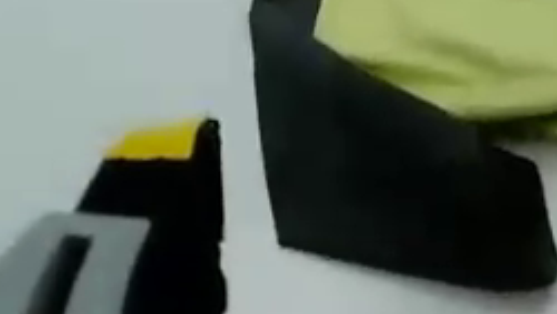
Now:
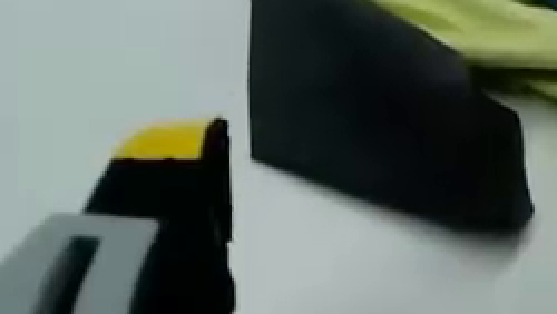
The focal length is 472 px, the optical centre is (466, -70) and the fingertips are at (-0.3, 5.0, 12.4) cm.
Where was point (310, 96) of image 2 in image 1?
[323, 173]
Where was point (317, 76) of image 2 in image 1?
[327, 152]
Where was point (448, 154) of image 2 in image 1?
[468, 222]
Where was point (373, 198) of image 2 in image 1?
[397, 269]
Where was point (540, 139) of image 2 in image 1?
out of view
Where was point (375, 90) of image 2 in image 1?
[388, 164]
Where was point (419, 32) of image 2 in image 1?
[425, 95]
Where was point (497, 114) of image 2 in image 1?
[513, 167]
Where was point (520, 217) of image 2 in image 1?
[548, 274]
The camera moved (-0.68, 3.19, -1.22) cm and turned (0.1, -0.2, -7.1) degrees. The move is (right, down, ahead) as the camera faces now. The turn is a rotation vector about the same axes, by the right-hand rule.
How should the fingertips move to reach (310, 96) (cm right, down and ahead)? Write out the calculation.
In image 1: (323, 173)
Lens distortion: too large to triangulate
Depth ≈ 22.3 cm
Right of the camera ≈ -8.0 cm
Down from the camera ≈ 8.6 cm
Offset = (right, down, depth) − fingertips = (-8.0, 8.6, 22.3) − (-0.3, 5.0, 12.4) = (-7.7, 3.6, 9.9) cm
Between the fingers? no
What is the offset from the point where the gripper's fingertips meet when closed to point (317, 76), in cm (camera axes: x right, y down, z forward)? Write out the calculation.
In image 1: (327, 152)
Lens distortion: too large to triangulate
Depth ≈ 22.9 cm
Right of the camera ≈ -7.8 cm
Down from the camera ≈ 7.6 cm
Offset = (right, down, depth) − fingertips = (-7.8, 7.6, 22.9) − (-0.3, 5.0, 12.4) = (-7.5, 2.6, 10.5) cm
Between the fingers? no
